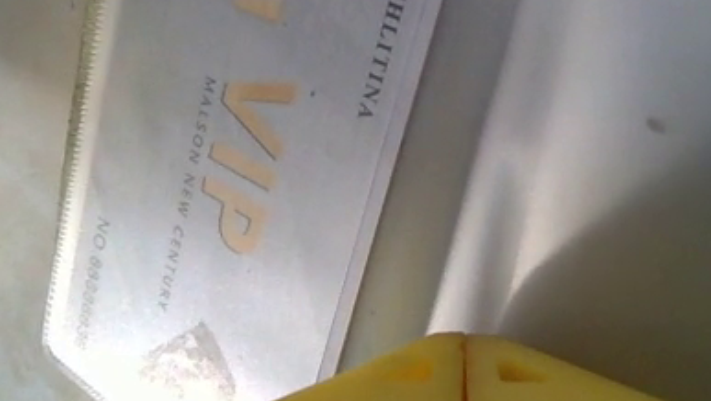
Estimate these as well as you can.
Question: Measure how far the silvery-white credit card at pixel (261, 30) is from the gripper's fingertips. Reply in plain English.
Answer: It's 5.4 cm.

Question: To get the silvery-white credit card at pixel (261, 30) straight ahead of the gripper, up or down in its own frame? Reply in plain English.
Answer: It's up.

